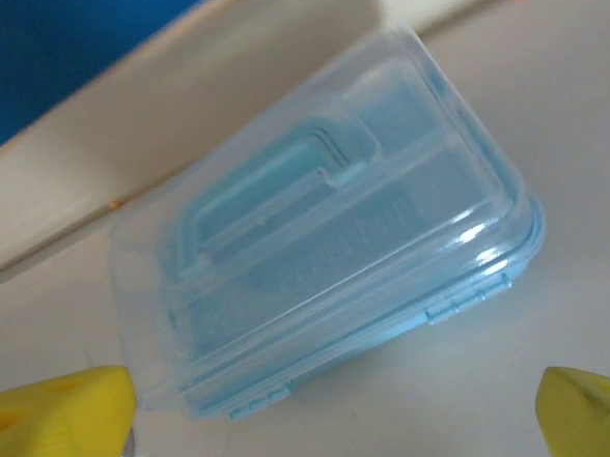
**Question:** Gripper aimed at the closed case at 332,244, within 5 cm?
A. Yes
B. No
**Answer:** A.

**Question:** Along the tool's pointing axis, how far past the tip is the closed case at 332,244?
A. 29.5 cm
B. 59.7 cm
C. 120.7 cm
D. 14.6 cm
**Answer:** D.

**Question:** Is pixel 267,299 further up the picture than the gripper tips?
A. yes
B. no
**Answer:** A.

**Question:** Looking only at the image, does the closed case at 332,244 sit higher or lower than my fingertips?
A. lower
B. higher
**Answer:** B.

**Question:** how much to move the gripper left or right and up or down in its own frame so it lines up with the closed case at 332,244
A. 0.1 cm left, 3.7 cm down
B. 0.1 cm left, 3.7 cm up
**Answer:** A.

